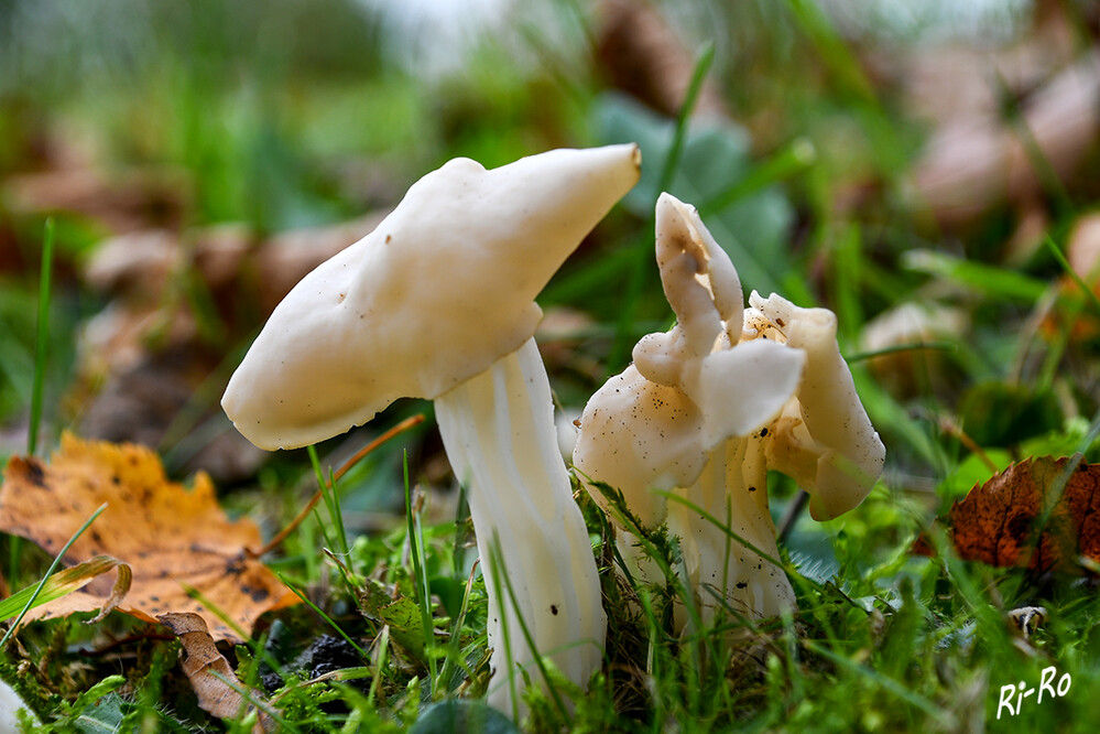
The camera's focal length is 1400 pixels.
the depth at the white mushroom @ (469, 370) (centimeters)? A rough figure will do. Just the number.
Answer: 19
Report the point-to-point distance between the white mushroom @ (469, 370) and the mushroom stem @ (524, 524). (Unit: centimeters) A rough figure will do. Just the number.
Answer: 3
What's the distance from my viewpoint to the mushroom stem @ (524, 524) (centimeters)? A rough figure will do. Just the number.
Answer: 20
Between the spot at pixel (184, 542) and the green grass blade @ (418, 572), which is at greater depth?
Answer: spot at pixel (184, 542)
